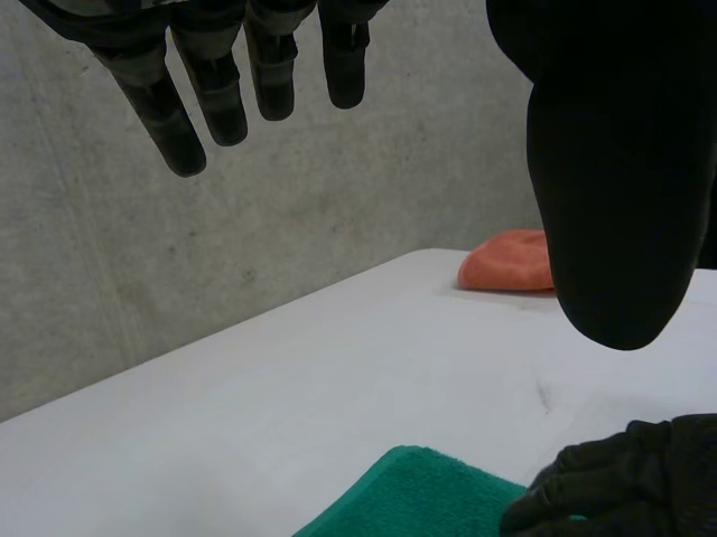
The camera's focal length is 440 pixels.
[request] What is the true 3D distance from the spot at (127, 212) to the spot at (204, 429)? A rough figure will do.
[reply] Roughly 35 centimetres in a straight line.
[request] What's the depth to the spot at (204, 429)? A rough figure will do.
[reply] 45 centimetres.
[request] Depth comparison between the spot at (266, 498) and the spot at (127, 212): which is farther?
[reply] The spot at (127, 212) is farther.
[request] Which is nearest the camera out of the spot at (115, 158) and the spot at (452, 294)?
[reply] That's the spot at (115, 158).
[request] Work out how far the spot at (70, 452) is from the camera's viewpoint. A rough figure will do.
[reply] The spot at (70, 452) sits about 45 centimetres away.
